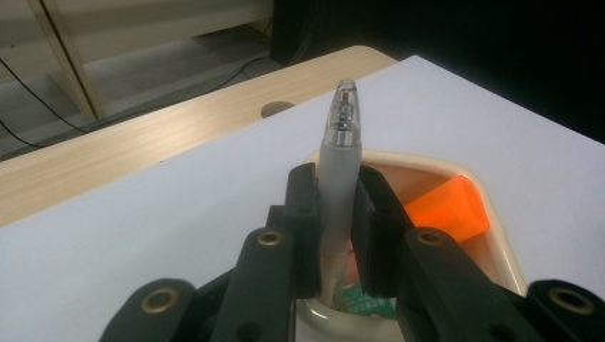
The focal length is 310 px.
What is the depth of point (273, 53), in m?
1.685
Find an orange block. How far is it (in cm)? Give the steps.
Pixel: (448, 210)
Edges: (434, 188), (463, 239)
Span in pixels = sqrt((463 - 434)^2 + (239 - 188)^2) = 59 px
Real span ≈ 2.3 cm
Depth = focal length * real span / span in pixels = 310 * 2.3 / 59 = 12.1 cm
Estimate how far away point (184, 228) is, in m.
0.226
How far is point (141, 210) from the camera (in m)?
0.233
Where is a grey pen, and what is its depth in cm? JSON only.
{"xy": [341, 144], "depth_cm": 8.8}
